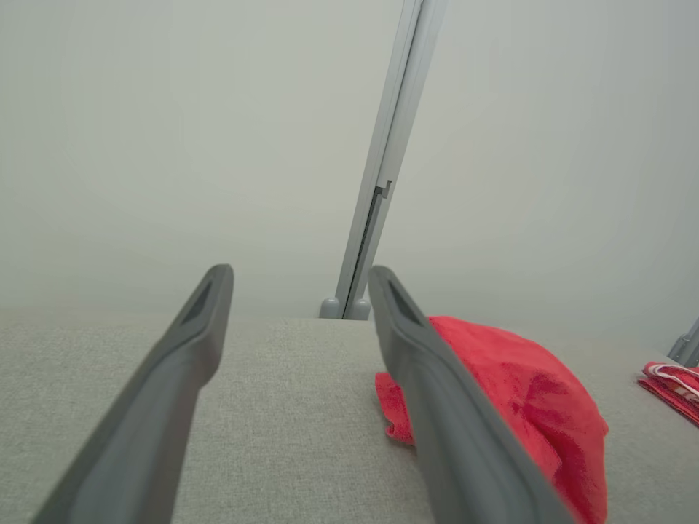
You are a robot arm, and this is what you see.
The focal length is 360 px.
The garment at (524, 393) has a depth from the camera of 22.1 centimeters.
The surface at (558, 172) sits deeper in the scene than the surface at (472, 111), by 10.0 centimeters.
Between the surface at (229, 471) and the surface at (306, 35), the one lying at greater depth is the surface at (306, 35).
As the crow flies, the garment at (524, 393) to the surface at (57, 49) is 69.7 centimeters.
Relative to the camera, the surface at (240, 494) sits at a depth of 22.2 centimeters.
